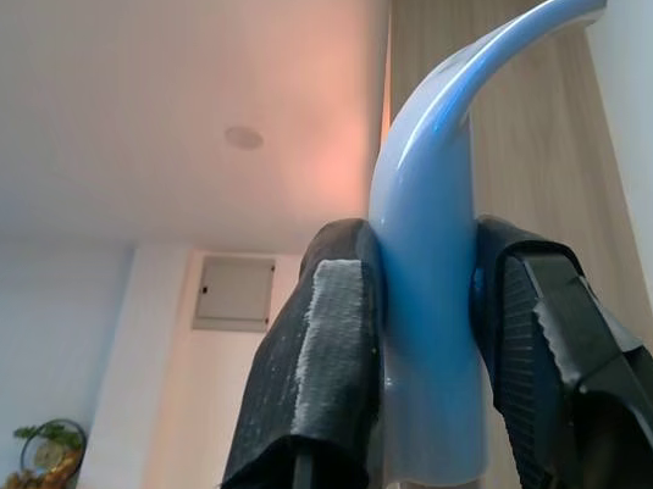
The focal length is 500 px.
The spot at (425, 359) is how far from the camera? Approx. 3.7 in.
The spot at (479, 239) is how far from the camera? Approx. 3.4 in.
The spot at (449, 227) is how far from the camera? Approx. 3.3 in.
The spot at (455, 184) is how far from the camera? Approx. 3.3 in.
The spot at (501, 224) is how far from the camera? Approx. 3.5 in.
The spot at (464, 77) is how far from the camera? Approx. 3.2 in.
